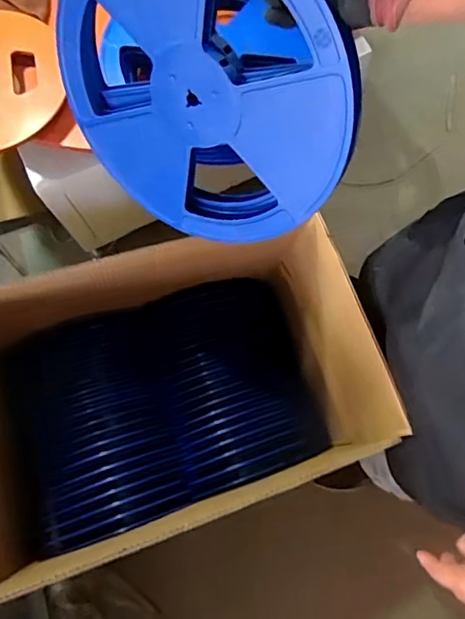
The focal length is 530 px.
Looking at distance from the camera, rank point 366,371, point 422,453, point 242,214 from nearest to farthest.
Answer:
1. point 242,214
2. point 422,453
3. point 366,371

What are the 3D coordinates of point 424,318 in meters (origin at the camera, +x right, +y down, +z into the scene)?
(0.193, 0.008, 0.522)

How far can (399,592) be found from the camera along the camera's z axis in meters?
1.210

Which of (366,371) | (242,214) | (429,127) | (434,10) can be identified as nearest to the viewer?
(434,10)

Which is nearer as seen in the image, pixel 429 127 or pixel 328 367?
pixel 328 367

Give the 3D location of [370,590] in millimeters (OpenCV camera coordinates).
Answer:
(313, 629, 1214)

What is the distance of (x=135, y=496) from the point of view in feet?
2.728

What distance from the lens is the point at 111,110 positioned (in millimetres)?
582

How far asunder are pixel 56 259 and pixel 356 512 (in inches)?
37.99

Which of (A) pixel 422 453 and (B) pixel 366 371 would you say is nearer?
(A) pixel 422 453

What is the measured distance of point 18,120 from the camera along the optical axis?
0.834 m

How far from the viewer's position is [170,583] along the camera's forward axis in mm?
1186

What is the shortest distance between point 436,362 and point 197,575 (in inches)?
36.88

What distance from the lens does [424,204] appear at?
1.181 meters

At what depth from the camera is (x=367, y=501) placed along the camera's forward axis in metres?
1.249

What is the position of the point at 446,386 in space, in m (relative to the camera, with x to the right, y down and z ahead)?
(0.188, 0.066, 0.459)

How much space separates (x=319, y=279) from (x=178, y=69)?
421 mm

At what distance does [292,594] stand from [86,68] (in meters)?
1.149

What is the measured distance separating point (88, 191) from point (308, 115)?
596 millimetres

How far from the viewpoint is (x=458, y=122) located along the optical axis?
1.451 metres

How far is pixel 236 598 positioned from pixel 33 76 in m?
1.134

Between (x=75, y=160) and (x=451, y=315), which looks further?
(x=75, y=160)

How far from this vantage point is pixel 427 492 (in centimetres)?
66.4
